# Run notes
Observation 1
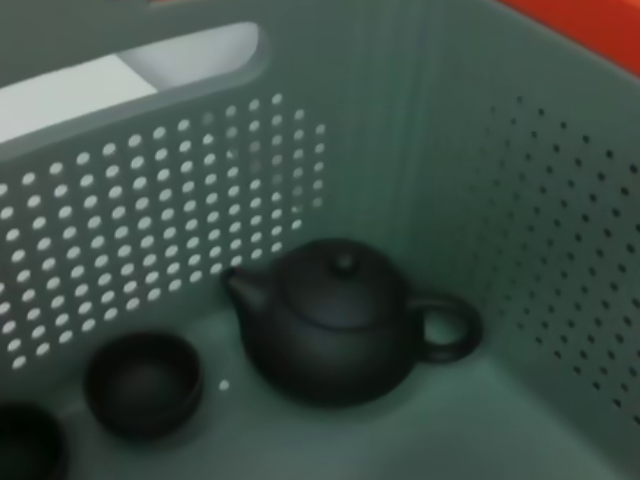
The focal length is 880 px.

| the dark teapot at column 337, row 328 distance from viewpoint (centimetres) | 39.6 |
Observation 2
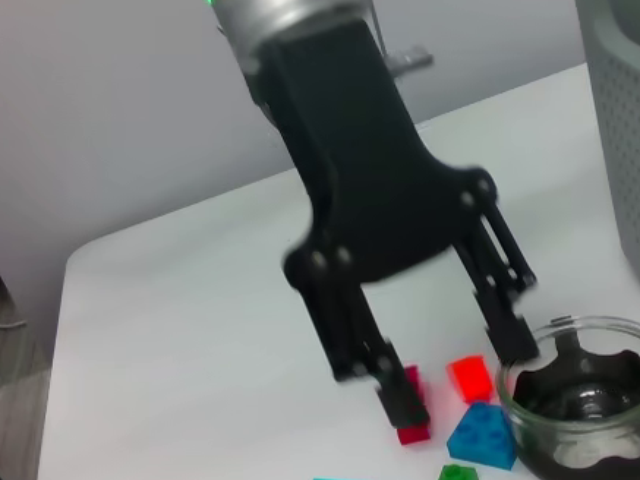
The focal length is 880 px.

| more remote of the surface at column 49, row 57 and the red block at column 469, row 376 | surface at column 49, row 57 |
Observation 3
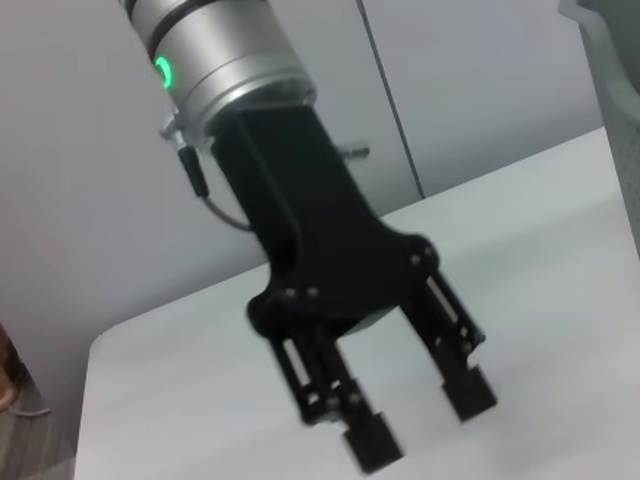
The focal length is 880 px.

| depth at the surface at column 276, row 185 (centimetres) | 36.5 |
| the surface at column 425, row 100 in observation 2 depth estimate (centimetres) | 83.0 |
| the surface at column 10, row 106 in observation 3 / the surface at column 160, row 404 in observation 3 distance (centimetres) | 28.0 |
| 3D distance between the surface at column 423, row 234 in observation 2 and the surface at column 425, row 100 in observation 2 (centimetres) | 50.0 |
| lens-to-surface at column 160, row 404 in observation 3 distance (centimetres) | 62.8 |
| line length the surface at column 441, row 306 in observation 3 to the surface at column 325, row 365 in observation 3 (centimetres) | 5.8 |
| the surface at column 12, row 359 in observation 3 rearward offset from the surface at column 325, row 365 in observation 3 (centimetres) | 182.7 |
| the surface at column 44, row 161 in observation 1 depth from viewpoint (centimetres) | 30.8 |
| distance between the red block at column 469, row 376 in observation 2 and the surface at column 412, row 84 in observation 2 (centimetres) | 42.4 |
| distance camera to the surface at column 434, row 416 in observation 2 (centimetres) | 45.9 |
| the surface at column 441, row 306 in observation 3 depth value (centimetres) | 37.8 |
